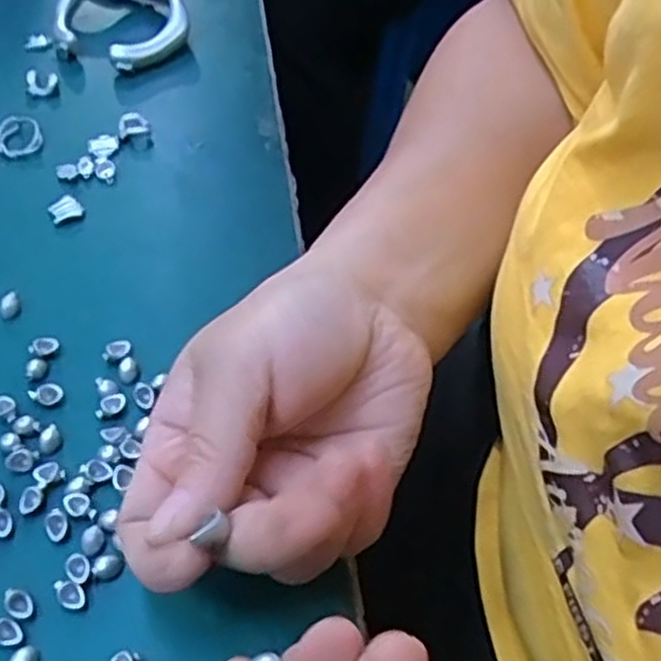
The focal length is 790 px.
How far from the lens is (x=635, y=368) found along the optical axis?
19.2 centimetres

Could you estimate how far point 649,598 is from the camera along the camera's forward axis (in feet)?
0.600

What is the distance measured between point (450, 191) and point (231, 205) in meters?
0.114

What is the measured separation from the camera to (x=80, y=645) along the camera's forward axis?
233mm

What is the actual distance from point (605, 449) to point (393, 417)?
0.068m

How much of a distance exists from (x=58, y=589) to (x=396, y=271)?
5.86 inches

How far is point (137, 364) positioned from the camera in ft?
0.971

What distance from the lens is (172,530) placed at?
0.205m

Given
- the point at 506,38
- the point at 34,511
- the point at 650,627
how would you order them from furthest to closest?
the point at 506,38
the point at 34,511
the point at 650,627

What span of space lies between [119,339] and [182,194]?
8.9 cm

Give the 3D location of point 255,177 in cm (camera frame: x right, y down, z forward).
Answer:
(-3.5, -7.0, 36.9)

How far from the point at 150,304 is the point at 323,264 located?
0.100 meters

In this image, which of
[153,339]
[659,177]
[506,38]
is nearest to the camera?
[659,177]

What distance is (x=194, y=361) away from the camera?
234 millimetres

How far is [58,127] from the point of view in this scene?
0.379 meters

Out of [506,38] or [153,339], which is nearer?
[153,339]

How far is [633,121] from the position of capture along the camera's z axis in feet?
0.669

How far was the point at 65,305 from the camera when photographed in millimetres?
315

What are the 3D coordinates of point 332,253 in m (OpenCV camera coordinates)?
(0.000, -0.024, 0.259)

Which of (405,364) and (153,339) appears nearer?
(405,364)

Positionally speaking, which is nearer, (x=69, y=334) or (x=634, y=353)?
(x=634, y=353)

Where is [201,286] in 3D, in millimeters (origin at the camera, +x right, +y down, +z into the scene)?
(-54, -18, 329)

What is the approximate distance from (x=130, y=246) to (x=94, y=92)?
10.7 centimetres
